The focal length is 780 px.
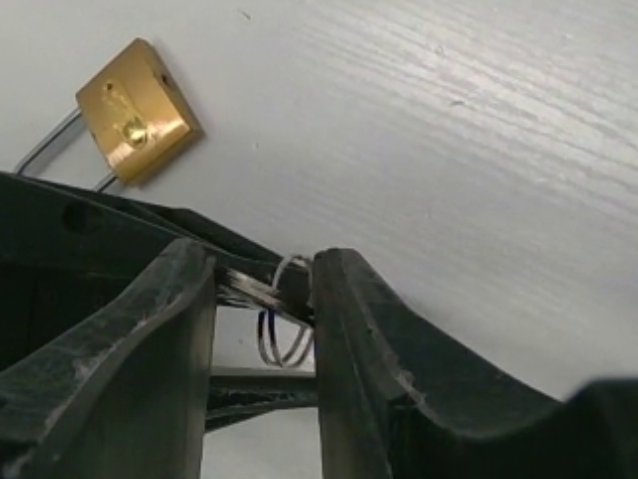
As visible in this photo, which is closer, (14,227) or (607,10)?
(14,227)

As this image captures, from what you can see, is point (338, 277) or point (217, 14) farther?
point (217, 14)

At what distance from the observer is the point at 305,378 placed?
0.641ft

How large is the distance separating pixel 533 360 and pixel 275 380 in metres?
0.14

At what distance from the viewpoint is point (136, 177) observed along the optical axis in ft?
1.19

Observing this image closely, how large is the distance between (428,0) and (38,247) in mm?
206

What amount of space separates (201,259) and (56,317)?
80 millimetres

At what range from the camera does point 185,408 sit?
108 millimetres

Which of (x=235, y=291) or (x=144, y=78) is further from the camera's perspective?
(x=144, y=78)

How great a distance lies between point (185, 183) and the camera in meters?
0.36

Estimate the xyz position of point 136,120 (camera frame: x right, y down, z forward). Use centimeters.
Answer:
(-8.5, -5.5, 35.6)

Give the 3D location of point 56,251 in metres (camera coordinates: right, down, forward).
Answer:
(-0.060, 0.003, 0.177)

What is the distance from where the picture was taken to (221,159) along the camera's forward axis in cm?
35.5

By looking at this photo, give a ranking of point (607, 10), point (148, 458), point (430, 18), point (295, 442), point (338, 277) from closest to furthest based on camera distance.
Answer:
point (148, 458) < point (338, 277) < point (607, 10) < point (430, 18) < point (295, 442)

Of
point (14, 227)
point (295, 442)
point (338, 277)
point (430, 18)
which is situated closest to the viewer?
point (338, 277)

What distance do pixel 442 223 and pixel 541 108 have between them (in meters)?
0.06

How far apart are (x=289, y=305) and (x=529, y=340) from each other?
15.0 centimetres

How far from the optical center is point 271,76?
1.134 feet

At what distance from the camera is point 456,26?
1.029 ft

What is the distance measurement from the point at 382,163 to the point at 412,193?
0.02m

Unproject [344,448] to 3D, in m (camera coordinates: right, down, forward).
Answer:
(0.003, 0.027, 0.104)

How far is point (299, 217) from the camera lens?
1.116ft

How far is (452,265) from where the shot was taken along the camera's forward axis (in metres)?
0.32
